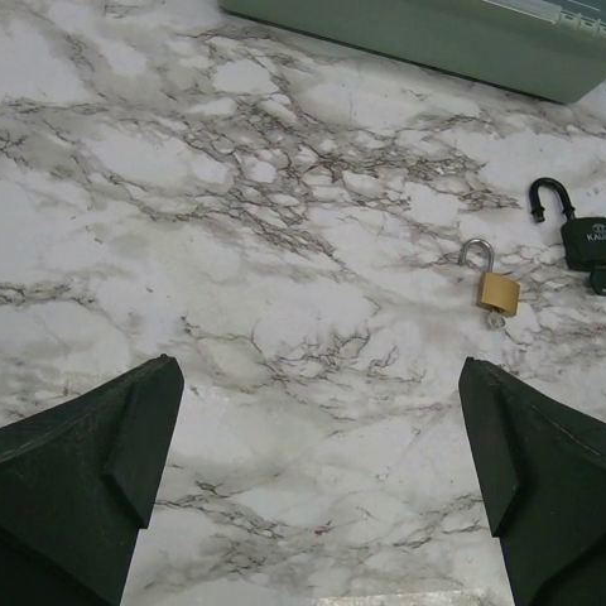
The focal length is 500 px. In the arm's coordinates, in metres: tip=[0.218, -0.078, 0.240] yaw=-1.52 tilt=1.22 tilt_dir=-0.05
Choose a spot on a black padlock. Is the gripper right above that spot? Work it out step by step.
Black padlock: pixel (592, 240)
Spot straight below the gripper: (249, 436)
Offset right in the image ≈ 0.312 m
Offset up in the image ≈ 0.183 m
Image right, in the arm's axes = (cos(yaw), sin(yaw)) = (cos(-1.52), sin(-1.52)) = (0.051, -0.999)
Image up, in the arm's axes = (-sin(yaw), cos(yaw)) = (0.999, 0.051)
Move = offset right × image right + offset up × image up = 0.312 × (0.051, -0.999) + 0.183 × (0.999, 0.051) = (0.199, -0.302) m
Goal = tip + move = (0.218, -0.078) + (0.199, -0.302) = (0.417, -0.380) m
Length of the move = √(0.199² + (-0.302)²) = 0.362 m
Lined up (within 0.02 m)? 0.362 ≥ 0.02, so no
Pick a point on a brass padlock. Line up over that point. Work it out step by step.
Brass padlock: pixel (499, 293)
Spot straight below the gripper: (249, 436)
Offset right in the image ≈ 0.212 m
Offset up in the image ≈ 0.125 m
Image right, in the arm's axes = (cos(yaw), sin(yaw)) = (cos(-1.52), sin(-1.52)) = (0.051, -0.999)
Image up, in the arm's axes = (-sin(yaw), cos(yaw)) = (0.999, 0.051)
Move = offset right × image right + offset up × image up = 0.212 × (0.051, -0.999) + 0.125 × (0.999, 0.051) = (0.136, -0.205) m
Goal = tip + move = (0.218, -0.078) + (0.136, -0.205) = (0.354, -0.283) m
Length of the move = √(0.136² + (-0.205)²) = 0.246 m
Already lined up (within 0.02 m)? 0.246 ≥ 0.02, so no
